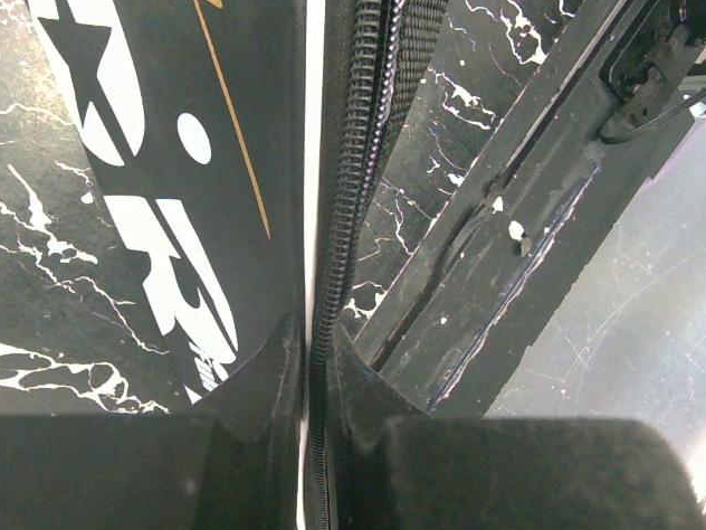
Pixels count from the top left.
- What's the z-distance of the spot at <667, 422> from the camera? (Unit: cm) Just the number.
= 56.1
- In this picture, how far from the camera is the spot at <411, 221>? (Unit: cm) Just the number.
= 34.4
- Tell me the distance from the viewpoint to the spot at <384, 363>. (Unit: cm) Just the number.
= 37.1
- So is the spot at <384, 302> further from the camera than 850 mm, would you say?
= No.
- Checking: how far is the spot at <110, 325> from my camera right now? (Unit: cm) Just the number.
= 27.3
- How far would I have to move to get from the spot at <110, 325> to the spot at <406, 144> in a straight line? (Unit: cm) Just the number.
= 21.7
